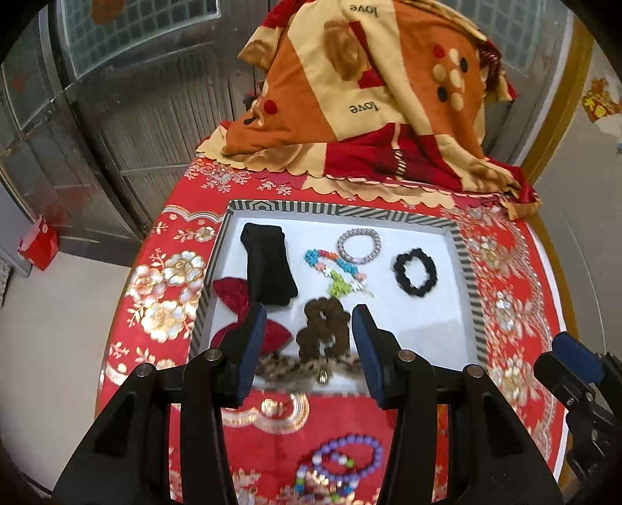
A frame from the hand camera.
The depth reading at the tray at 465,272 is 27.7 cm.
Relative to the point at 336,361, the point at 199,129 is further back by 42.0 cm.
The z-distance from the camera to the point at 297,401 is 21.7 cm.
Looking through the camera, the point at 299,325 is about 26.0 cm away.
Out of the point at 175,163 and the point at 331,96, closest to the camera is the point at 331,96.
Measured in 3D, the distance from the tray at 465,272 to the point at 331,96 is 38.1 cm.
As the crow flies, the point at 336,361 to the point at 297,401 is 6.2 cm.
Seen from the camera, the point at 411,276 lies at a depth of 29.7 cm.
